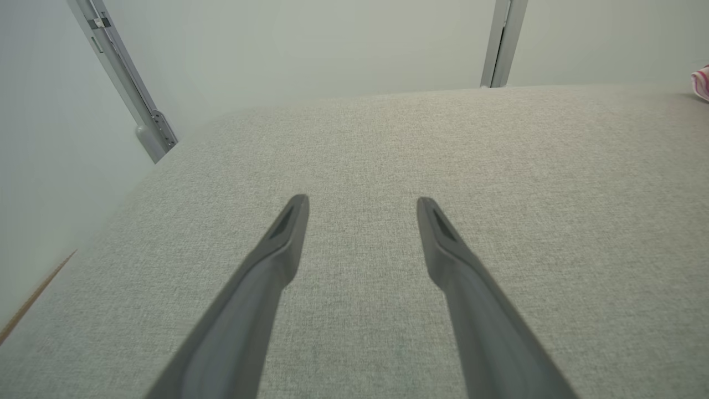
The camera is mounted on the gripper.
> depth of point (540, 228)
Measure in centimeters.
19.5 centimeters
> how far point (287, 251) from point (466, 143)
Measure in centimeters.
25.2 centimeters
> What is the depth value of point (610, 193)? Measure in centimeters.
21.1 centimeters
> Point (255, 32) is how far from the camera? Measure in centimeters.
67.9 centimeters
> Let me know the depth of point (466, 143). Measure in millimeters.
281 millimeters
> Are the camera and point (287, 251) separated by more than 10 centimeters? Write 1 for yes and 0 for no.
0
